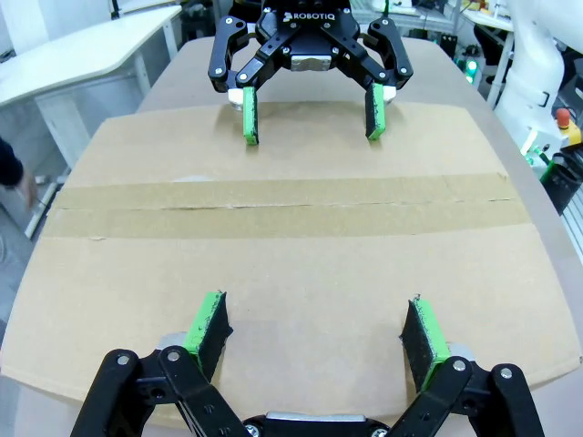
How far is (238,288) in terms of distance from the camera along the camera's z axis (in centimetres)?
16.7

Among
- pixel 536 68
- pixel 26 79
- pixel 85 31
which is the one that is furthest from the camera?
pixel 85 31

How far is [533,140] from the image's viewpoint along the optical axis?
0.521 metres

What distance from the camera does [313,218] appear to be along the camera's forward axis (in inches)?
7.61

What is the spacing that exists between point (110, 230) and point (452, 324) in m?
0.208

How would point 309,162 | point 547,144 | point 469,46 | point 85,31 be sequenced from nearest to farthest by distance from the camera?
point 309,162, point 547,144, point 85,31, point 469,46

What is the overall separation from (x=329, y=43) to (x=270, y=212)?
0.151m

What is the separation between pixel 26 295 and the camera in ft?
0.527

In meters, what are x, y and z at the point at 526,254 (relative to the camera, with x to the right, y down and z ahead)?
(0.145, 0.019, 0.167)

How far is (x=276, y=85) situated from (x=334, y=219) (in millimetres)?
388

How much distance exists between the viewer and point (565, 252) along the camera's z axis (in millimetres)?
287

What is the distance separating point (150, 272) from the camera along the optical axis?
173 mm

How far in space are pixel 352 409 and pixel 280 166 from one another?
0.158 meters

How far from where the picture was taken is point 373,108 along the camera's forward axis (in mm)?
223

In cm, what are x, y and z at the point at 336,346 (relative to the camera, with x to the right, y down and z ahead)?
(2.1, 5.7, 14.4)

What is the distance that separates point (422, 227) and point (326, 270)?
0.213 ft

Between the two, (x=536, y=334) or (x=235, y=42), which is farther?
(x=235, y=42)

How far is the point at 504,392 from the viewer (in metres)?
0.074

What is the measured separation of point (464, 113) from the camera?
0.859ft

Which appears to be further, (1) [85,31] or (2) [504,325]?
(1) [85,31]

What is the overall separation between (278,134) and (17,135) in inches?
76.33

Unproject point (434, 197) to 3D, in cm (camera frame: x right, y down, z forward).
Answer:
(9.2, -1.7, 20.0)

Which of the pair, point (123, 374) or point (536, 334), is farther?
point (536, 334)
